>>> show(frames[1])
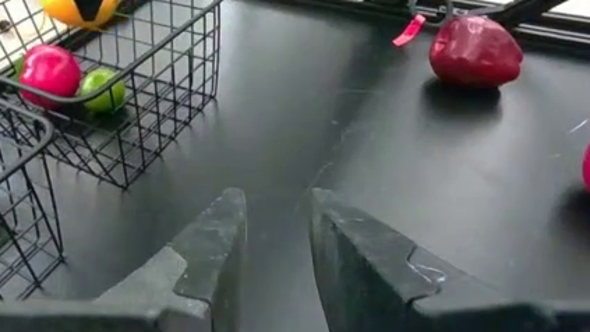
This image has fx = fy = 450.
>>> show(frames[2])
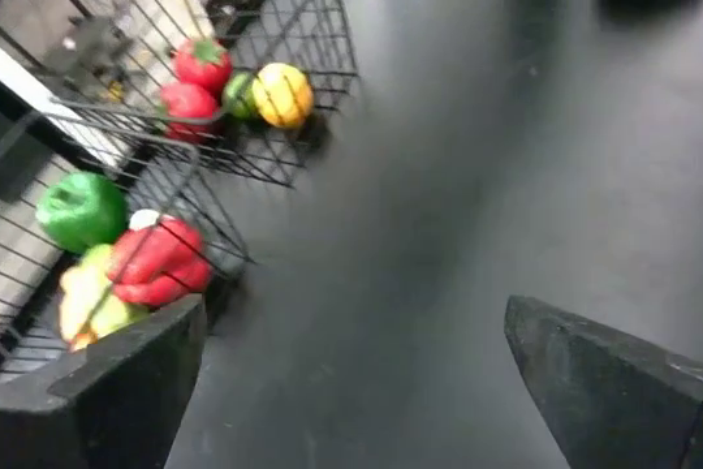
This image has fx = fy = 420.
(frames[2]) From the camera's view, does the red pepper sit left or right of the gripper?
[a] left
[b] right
a
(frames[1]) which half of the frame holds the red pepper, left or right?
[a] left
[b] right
b
